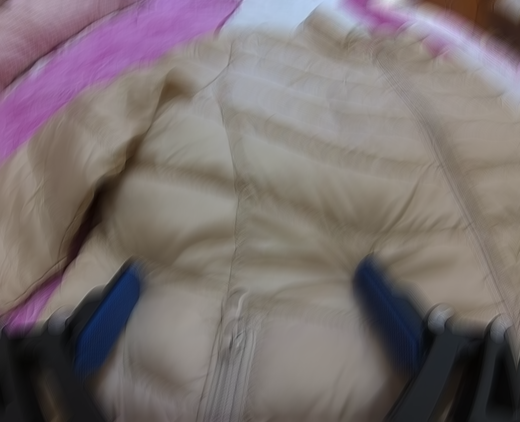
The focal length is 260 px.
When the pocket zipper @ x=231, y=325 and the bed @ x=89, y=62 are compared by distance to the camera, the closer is the pocket zipper.
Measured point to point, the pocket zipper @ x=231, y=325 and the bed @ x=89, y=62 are 44.1cm apart.
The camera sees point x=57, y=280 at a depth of 9.9cm.
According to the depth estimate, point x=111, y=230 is 10.8cm from the camera.
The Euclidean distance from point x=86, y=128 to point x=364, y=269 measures 14.4cm.
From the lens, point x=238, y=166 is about 12.4cm away.
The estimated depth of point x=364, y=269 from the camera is 9.5cm.
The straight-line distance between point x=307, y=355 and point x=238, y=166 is 8.9cm.
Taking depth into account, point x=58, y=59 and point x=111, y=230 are 55.9cm apart.
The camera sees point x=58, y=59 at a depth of 36.4cm.
